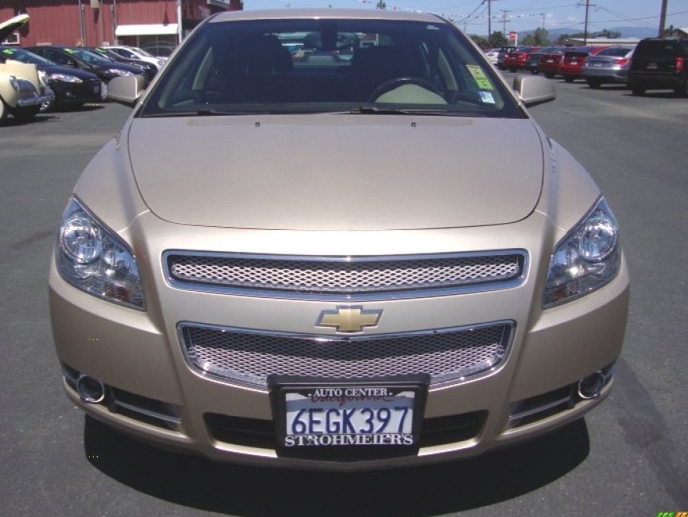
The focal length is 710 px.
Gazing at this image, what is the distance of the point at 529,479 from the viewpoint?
256cm

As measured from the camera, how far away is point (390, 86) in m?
3.45

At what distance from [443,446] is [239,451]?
2.01 feet

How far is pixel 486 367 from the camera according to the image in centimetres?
211

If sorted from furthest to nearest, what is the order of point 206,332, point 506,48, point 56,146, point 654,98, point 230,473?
point 506,48 > point 654,98 > point 56,146 > point 230,473 > point 206,332

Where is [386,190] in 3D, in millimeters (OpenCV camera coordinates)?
(135, -218, 2283)

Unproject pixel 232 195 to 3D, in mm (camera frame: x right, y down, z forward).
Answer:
(-354, -201, 2250)

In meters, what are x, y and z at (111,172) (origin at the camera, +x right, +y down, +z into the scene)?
(-0.83, -0.31, 2.53)

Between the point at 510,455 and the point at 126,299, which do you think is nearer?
the point at 126,299

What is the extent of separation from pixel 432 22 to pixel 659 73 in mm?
18983

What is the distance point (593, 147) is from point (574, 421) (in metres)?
8.79

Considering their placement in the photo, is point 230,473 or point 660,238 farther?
point 660,238

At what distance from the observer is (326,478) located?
255 centimetres

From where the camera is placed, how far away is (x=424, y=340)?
205 centimetres

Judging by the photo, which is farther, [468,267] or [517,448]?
[517,448]

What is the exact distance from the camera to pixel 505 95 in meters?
3.42

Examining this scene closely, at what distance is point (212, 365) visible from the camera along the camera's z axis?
6.78 feet

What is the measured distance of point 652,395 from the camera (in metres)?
3.17

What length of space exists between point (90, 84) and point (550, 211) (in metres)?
16.1

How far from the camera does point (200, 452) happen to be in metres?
2.16

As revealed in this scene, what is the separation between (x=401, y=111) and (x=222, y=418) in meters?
1.66

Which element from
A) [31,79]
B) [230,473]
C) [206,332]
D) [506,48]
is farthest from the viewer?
[506,48]

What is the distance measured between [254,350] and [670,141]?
1078 cm
